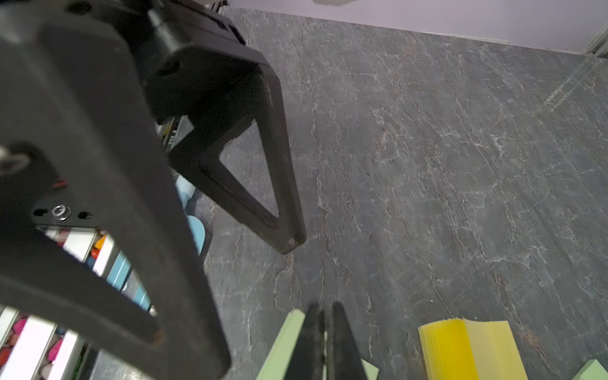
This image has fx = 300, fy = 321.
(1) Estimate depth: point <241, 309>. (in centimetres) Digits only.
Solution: 25.7
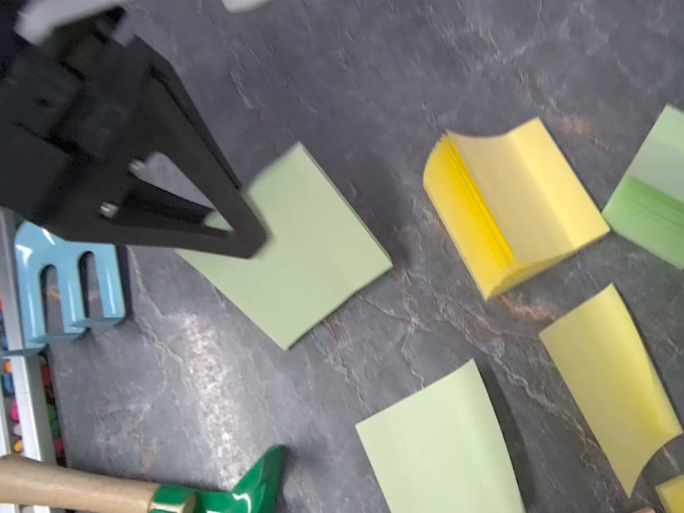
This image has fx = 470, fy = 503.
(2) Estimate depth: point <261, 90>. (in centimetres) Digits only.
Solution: 32.4
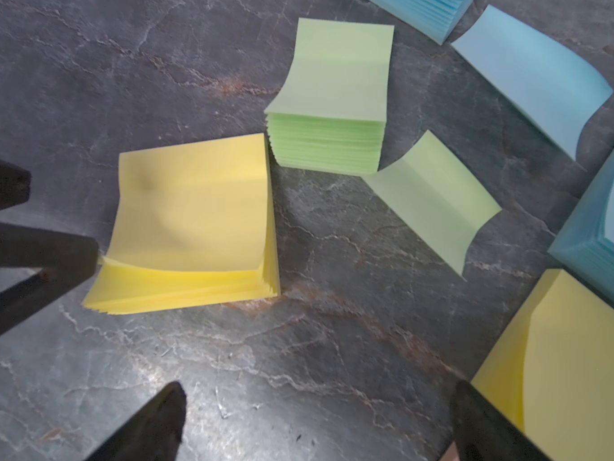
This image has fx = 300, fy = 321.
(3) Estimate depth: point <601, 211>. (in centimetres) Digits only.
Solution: 12.6
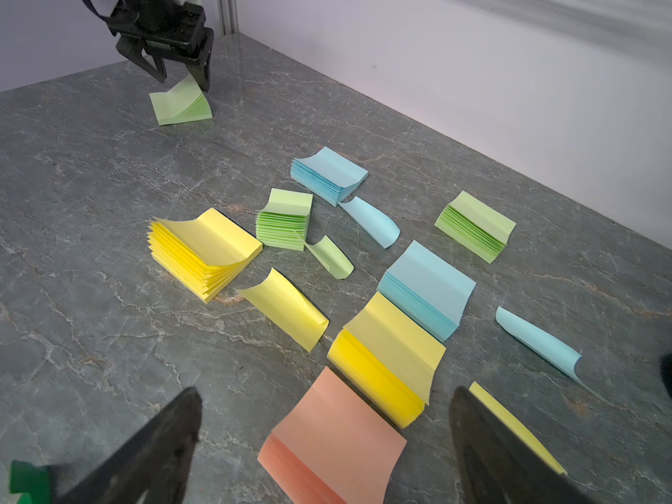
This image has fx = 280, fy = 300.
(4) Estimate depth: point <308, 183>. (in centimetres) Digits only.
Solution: 36.4
